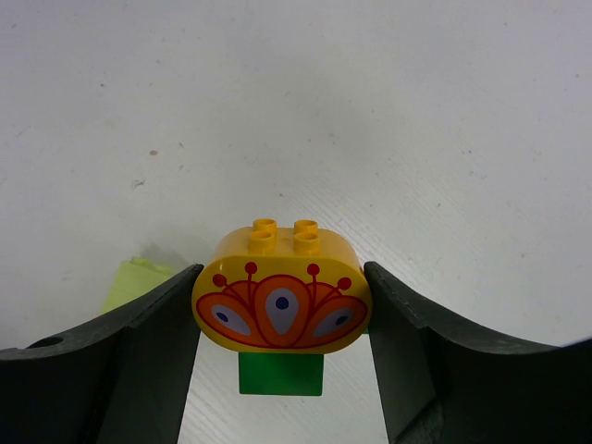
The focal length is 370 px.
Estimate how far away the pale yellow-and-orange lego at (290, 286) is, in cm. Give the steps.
Physical size ≈ 5.9 cm
Edges: (196, 284), (368, 288)
Size in the image = √((368 - 196)² + (288 - 284)²) = 172 px
Depth = focal length · physical size / size in the image = 370 · 5.9 / 172 = 12.7 cm
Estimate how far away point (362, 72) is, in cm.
32.2
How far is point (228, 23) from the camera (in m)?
0.312
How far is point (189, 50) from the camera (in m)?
0.305
